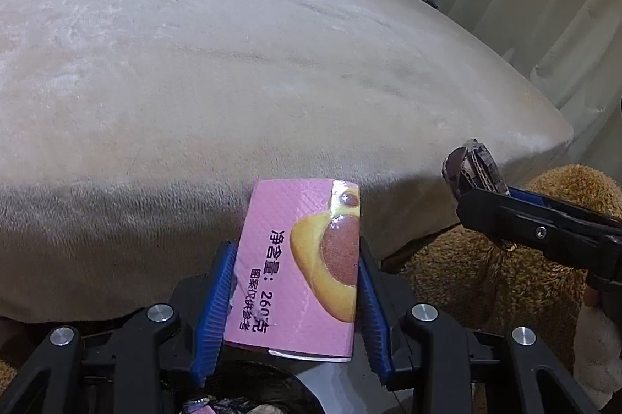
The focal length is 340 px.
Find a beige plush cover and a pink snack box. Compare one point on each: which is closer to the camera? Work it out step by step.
Beige plush cover: pixel (71, 113), depth ≈ 18.1 cm
Pink snack box: pixel (294, 299), depth ≈ 9.6 cm
Comparison: 9.6 < 18.1
Closer: pink snack box
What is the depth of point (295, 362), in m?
0.573
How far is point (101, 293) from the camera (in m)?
0.214
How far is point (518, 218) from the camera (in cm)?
12.0
